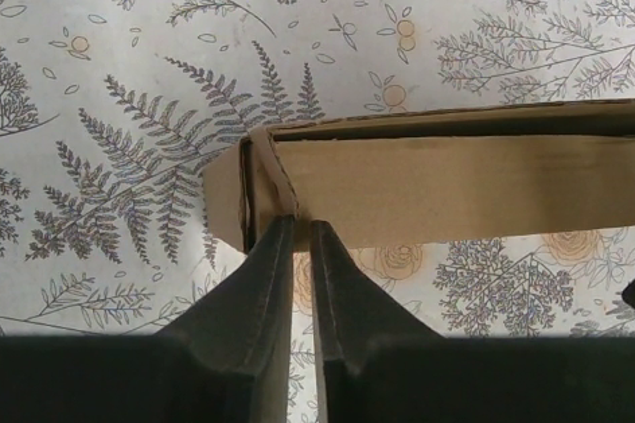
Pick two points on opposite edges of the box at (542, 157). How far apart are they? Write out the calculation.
Real size ≈ 3.8 cm
Opposite edges: (539, 104), (548, 231)
Size in the image = sqrt((548 - 539)^2 + (231 - 104)^2) = 127 px
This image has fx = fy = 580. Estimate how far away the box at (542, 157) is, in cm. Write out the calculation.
Depth = focal length * real size / size in the image = 580 * 3.8 / 127 = 17.4 cm
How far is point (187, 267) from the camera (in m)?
0.275
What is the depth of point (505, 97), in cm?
32.1
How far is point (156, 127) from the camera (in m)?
0.274
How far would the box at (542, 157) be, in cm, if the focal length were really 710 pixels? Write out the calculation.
Depth = focal length * real size / size in the image = 710 * 3.8 / 127 = 21.2 cm
